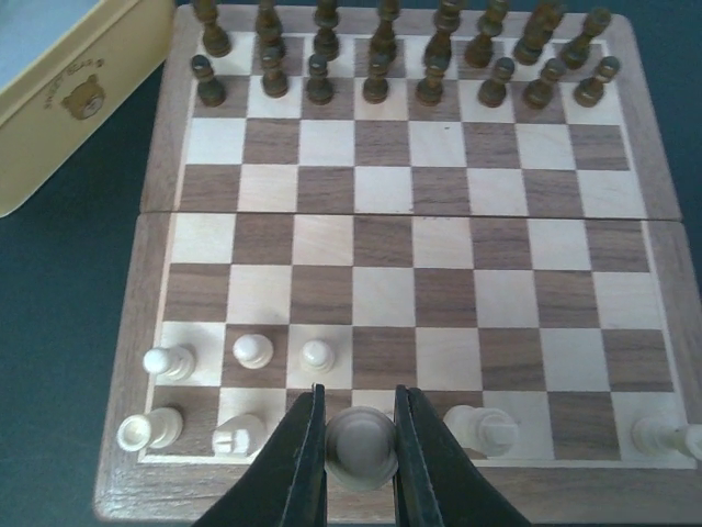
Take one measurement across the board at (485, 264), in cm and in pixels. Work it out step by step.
Real span ≈ 28.6 cm
Edges: (132, 262), (689, 266)
Span in pixels = √((689 - 132)² + (266 - 262)²) = 557 px
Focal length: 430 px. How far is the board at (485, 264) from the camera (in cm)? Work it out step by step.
Depth = focal length × real span / span in pixels = 430 × 28.6 / 557 = 22.1 cm
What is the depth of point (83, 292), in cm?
23.6
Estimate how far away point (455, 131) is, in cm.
24.2
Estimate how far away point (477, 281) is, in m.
0.216
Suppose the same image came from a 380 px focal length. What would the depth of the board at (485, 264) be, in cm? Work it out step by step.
Depth = focal length × real span / span in pixels = 380 × 28.6 / 557 = 19.5 cm
